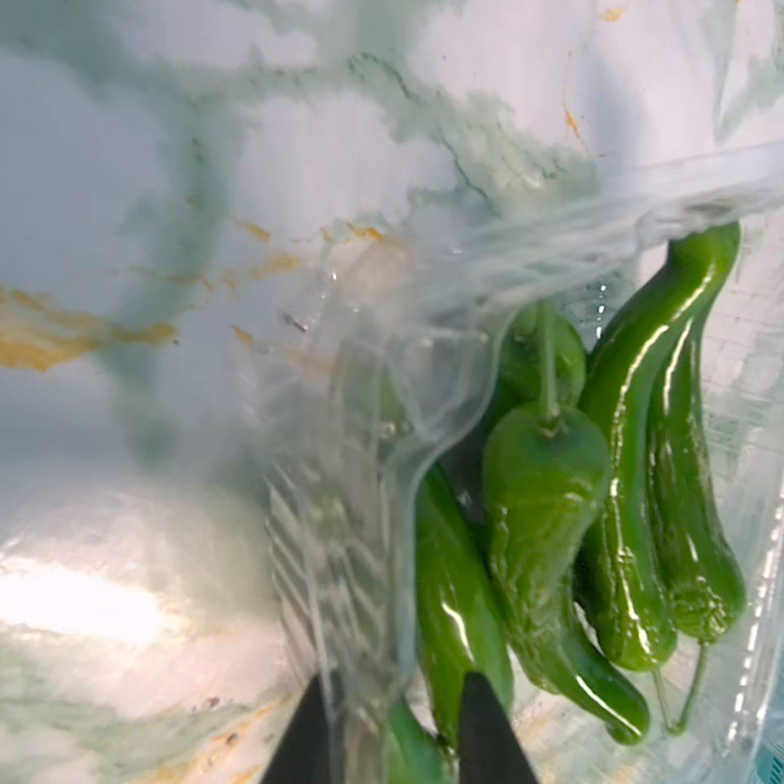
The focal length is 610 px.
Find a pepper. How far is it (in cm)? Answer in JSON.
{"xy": [464, 646], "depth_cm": 12.7}
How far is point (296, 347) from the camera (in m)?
0.12
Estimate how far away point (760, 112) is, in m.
0.20
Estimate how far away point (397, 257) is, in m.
0.13
